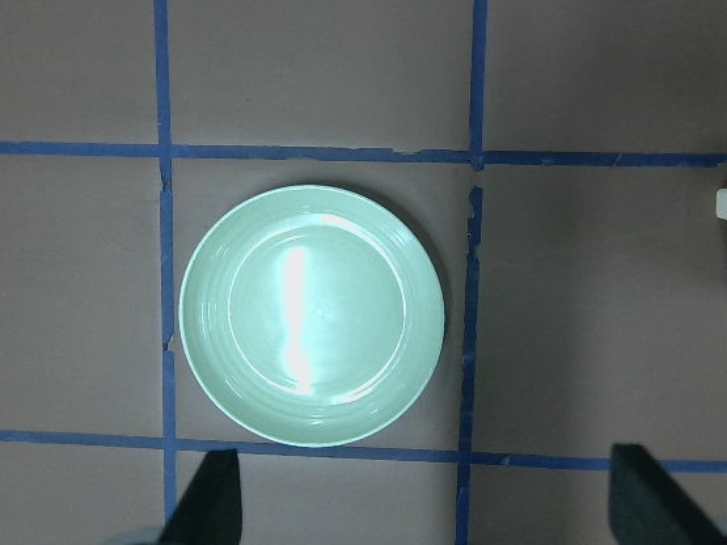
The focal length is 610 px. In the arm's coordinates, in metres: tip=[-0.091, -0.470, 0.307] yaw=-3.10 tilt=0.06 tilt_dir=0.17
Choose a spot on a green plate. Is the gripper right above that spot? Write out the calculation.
Green plate: pixel (311, 315)
Going straight down, the gripper lands at: (412, 272)
Offset right in the image ~ -0.081 m
Offset up in the image ~ -0.035 m
Image right, in the arm's axes = (cos(yaw), sin(yaw)) = (cos(-3.10), sin(-3.10)) = (-0.999, -0.042)
Image up, in the arm's axes = (-sin(yaw), cos(yaw)) = (0.042, -0.999)
Move = offset right * image right + offset up * image up = -0.081 * (-0.999, -0.042) + (-0.035) * (0.042, -0.999) = (0.079, 0.038) m
New position = tip + move = (-0.091, -0.470) + (0.079, 0.038) = (-0.012, -0.432) m
Length of the move = sqrt(0.079**2 + 0.038**2) = 0.088 m
Lined up (within 0.02 m)? 0.088 >= 0.02, so no
